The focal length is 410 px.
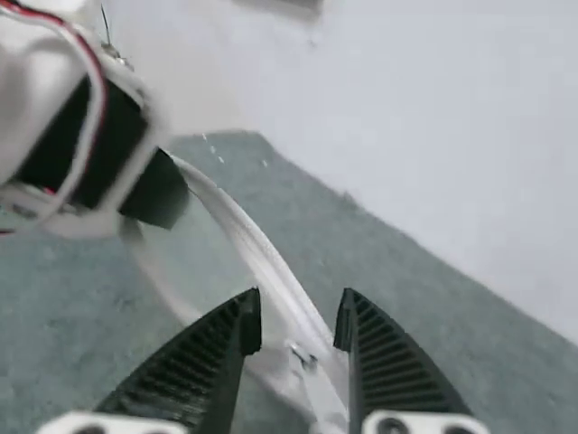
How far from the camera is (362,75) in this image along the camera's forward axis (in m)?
0.523

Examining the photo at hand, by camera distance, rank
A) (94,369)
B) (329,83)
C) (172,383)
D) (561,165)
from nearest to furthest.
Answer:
(172,383) → (94,369) → (561,165) → (329,83)

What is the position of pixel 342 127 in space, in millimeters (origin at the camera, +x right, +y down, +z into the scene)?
(64, -126, 564)

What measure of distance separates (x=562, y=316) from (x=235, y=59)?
0.610m

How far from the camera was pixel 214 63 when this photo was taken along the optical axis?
2.498ft

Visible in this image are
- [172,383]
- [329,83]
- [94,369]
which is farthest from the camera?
[329,83]

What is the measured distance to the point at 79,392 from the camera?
0.268m

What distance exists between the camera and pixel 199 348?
0.317 feet

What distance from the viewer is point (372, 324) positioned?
0.346 ft

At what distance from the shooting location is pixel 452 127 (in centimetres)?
45.0

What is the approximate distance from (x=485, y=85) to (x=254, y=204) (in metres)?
0.287

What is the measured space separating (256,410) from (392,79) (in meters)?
0.394

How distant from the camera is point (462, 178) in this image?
45.5cm

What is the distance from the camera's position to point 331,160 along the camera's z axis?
0.592 m

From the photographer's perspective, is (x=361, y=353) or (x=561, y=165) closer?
(x=361, y=353)

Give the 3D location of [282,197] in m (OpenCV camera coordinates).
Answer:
(-0.019, -0.026, 0.523)

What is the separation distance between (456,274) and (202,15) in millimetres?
636

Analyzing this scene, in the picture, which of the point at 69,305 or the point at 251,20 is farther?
the point at 251,20

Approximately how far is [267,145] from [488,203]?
0.349 meters

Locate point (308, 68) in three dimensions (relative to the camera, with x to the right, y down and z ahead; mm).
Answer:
(17, -216, 590)

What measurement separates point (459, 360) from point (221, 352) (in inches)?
12.08

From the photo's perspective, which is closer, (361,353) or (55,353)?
(361,353)

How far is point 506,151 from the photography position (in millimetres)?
416
